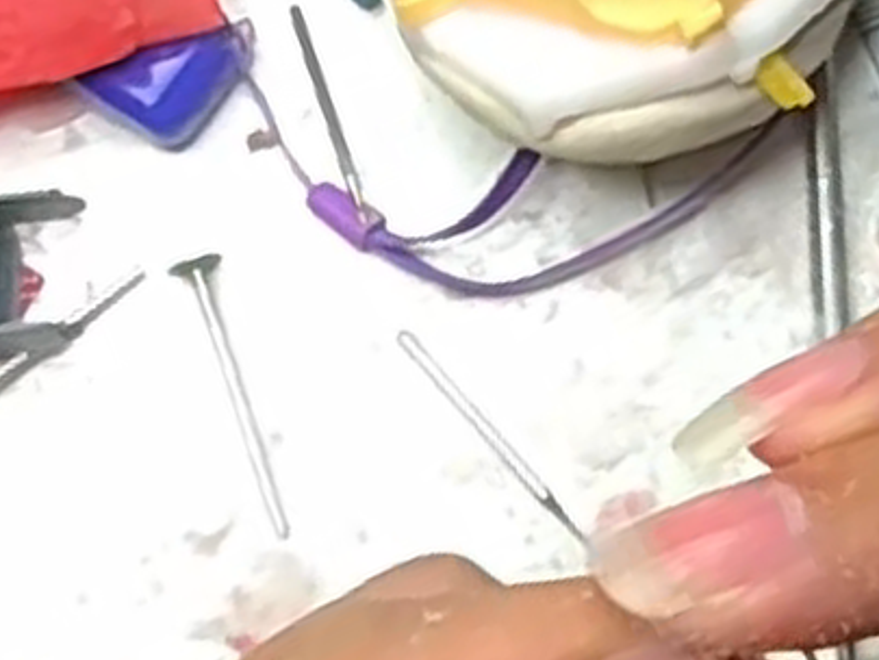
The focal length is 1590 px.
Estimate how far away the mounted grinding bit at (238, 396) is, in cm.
24.6
